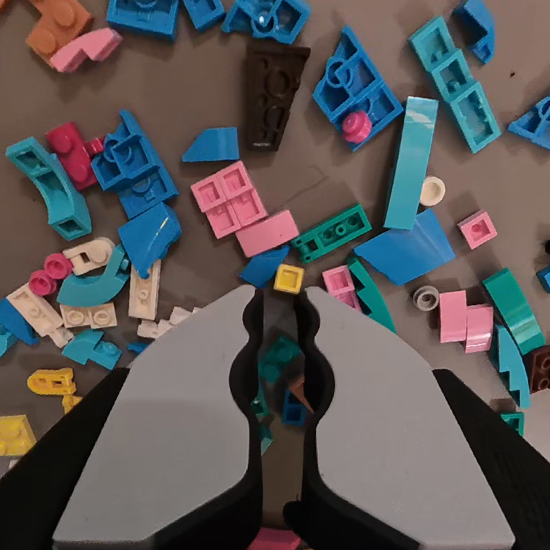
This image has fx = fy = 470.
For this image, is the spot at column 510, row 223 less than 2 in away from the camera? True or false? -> false
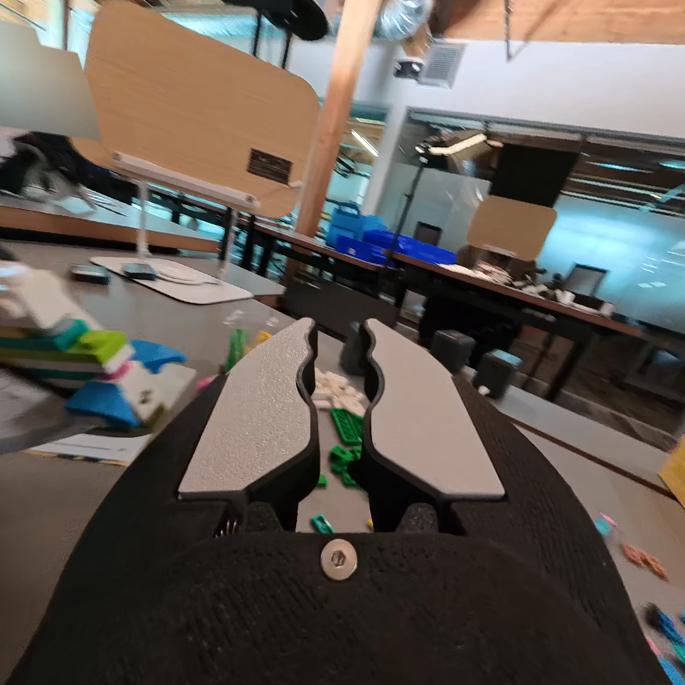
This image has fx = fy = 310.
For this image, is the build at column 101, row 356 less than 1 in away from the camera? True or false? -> false
